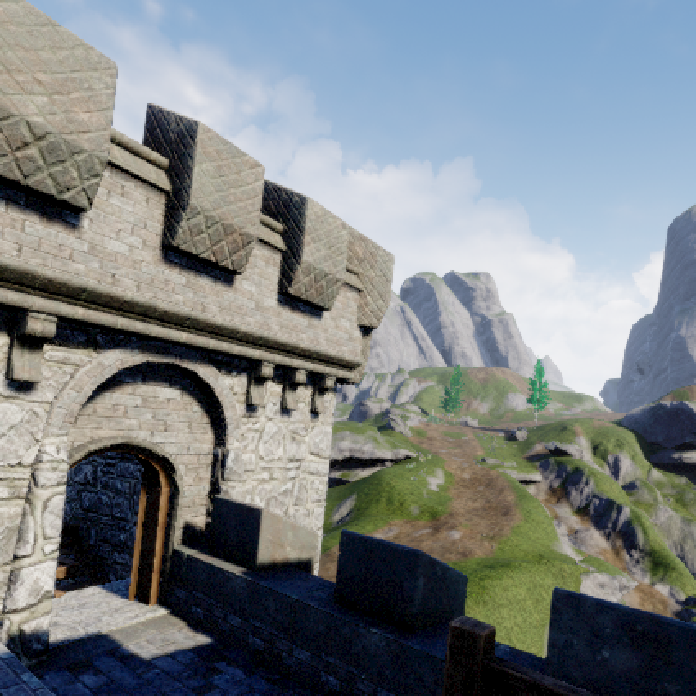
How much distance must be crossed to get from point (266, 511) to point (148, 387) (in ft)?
9.33

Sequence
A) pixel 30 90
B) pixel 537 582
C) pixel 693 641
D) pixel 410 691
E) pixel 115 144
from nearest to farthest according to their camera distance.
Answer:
pixel 693 641, pixel 410 691, pixel 30 90, pixel 115 144, pixel 537 582

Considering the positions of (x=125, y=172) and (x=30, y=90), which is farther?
(x=125, y=172)

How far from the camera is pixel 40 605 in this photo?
6.96 m

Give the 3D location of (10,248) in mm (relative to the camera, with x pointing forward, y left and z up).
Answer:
(6639, 3750, 1061)

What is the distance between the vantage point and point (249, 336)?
967 centimetres

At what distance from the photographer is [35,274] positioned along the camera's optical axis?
6.79 meters

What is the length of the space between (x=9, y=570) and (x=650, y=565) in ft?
154

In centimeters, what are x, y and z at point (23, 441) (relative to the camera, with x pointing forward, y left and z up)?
(711, 405, -124)

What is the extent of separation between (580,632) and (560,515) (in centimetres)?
4993

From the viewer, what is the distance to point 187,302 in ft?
28.2

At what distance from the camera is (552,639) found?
4.71 m

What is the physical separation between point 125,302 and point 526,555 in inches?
1441

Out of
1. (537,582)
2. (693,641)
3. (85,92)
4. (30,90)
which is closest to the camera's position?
(693,641)

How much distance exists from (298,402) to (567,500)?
49854 mm

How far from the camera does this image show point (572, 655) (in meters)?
4.55

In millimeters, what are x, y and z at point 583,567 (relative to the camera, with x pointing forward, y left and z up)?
(32985, -16303, -15191)

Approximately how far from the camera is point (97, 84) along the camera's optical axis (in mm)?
6978

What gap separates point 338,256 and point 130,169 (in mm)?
4226

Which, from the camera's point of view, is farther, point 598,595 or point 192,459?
point 598,595

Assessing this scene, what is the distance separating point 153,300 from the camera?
8.05 meters

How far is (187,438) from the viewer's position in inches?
375
